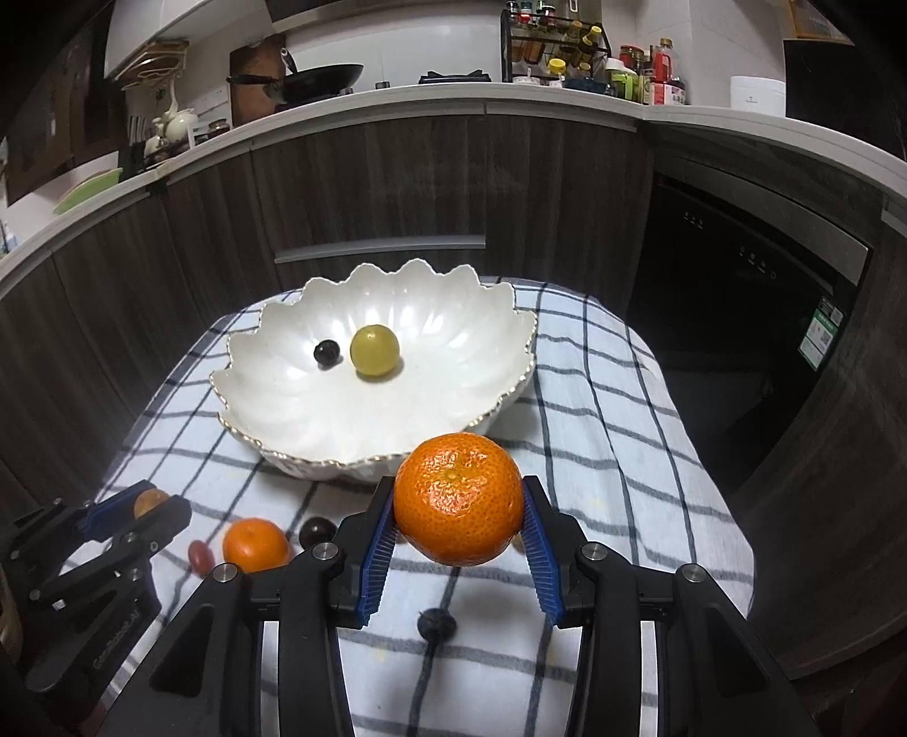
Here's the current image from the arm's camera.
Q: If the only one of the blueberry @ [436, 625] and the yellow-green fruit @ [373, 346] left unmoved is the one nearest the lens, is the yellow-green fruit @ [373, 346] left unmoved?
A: No
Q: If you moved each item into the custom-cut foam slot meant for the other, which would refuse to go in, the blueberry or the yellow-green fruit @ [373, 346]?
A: The yellow-green fruit
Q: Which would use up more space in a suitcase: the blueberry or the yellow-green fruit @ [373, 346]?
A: The yellow-green fruit
